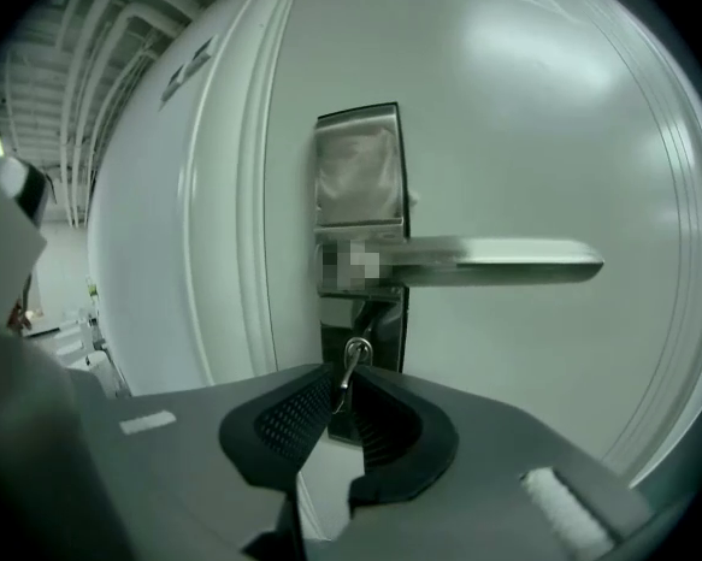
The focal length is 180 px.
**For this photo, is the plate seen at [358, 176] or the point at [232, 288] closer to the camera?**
plate seen at [358, 176]

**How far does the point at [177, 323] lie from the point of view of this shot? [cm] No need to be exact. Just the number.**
22

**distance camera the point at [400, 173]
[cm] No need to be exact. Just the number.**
11

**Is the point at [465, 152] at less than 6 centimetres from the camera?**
No

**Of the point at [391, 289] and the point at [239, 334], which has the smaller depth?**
point at [391, 289]

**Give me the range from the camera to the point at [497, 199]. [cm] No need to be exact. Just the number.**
10

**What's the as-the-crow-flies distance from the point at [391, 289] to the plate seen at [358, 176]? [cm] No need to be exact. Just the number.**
8

